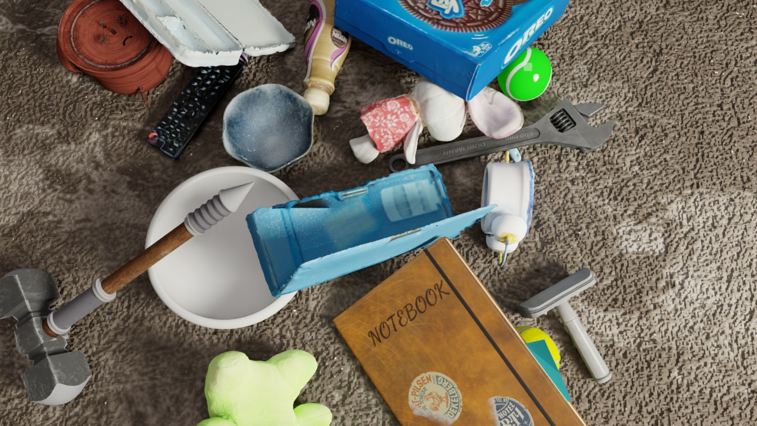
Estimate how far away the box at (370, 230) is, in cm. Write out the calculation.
Edges: (265, 281), (496, 204)
Physical span ≈ 24.7 cm
Span in pixels = sqrt((496 - 265)^2 + (281 - 204)^2) = 243 px
Focal length ≈ 540 px
Distance from the camera = focal length * physical span / span in pixels = 540 * 24.7 / 243 = 54.9 cm
